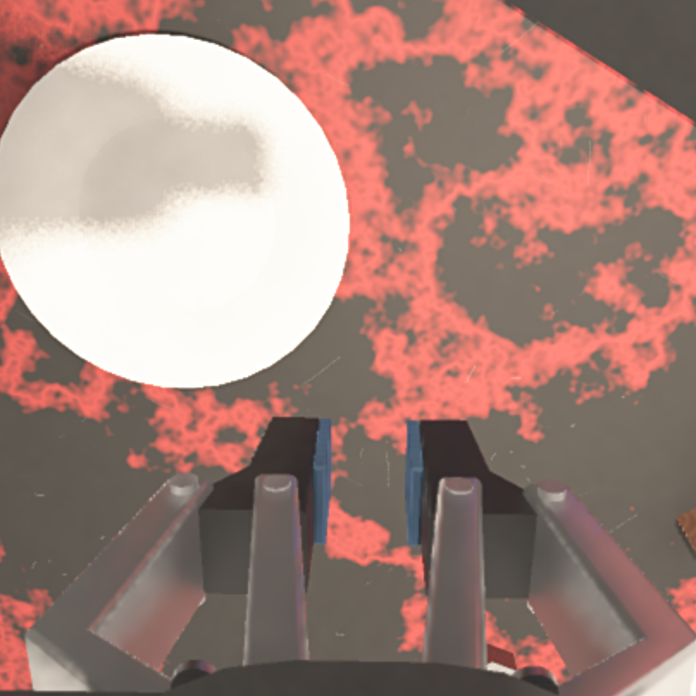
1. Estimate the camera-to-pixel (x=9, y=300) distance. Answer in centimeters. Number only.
45.0
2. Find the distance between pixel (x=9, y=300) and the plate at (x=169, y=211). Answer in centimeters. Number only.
10.7
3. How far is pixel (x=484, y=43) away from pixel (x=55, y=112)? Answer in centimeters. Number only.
21.7
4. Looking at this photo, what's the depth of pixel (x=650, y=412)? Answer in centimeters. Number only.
46.5
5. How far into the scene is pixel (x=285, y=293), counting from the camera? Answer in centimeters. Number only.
43.3
